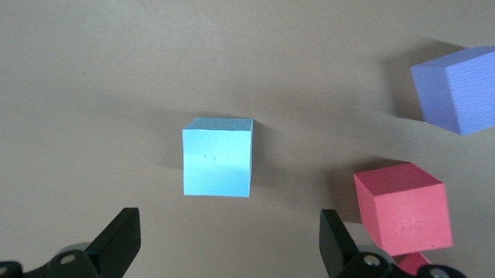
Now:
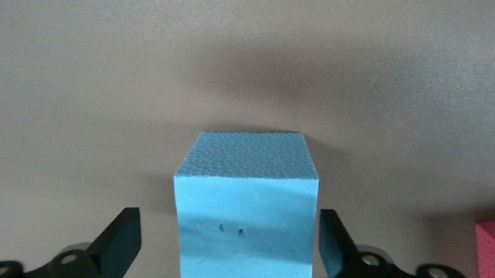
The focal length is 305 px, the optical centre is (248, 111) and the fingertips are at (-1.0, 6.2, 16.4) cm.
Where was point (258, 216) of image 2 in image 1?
[223, 150]
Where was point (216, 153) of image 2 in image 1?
[204, 123]
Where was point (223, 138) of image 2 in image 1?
[208, 119]
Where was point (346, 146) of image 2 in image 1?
[277, 127]
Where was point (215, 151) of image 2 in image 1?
[203, 123]
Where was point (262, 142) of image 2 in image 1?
[229, 121]
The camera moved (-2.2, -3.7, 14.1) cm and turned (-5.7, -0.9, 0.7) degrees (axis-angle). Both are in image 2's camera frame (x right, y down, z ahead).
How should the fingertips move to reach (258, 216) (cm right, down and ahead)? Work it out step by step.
Match in image 1: (223, 150)
Lens distortion: small
Without the rotation = (223, 150) rotated by (5.7, 0.9, -0.7) degrees = (228, 120)
Shift in y = 120 - 216 = -96 px
Pixels from centre = 120 - 111 = 9 px
Depth = (focal length · move down - pixels from centre · move ahead) / shift = (305 · (-3.7) - 9 · 14.1) / (-96) = (-1128.5 - 126.9) / (-96) = -1255.4 / (-96) = 13.1 cm
Right of the camera = (x - centre x) · depth / focal length = (258 - 248) · 13.1 / 305 = 0.4 cm
Down from the camera = (y - centre y) · depth / focal length = (216 - 111) · 13.1 / 305 = 4.5 cm
From the fingertips = (right, down, depth) - fingertips = (0.4, 4.5, 13.1) - (-1.0, 6.2, 16.4) = (1.4, -1.7, -3.3) cm
Would closing now pinch that exact spot? no
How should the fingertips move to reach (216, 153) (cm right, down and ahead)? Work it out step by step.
Match in image 1: (204, 123)
Lens distortion: small
Without the rotation = (204, 123) rotated by (5.7, 0.9, -0.7) degrees = (209, 93)
Shift in y = 93 - 153 = -60 px
Pixels from centre = 93 - 111 = -18 px
Depth = (focal length · move down - pixels from centre · move ahead) / shift = (305 · (-3.7) - (-18) · 14.1) / (-60) = (-1128.5 - (-253.8)) / (-60) = -874.7 / (-60) = 14.6 cm
Right of the camera = (x - centre x) · depth / focal length = (216 - 248) · 14.6 / 305 = -1.5 cm
Down from the camera = (y - centre y) · depth / focal length = (153 - 111) · 14.6 / 305 = 2.0 cm
From the fingertips = (right, down, depth) - fingertips = (-1.5, 2.0, 14.6) - (-1.0, 6.2, 16.4) = (-0.5, -4.2, -1.8) cm
Would closing now pinch that exact spot? no
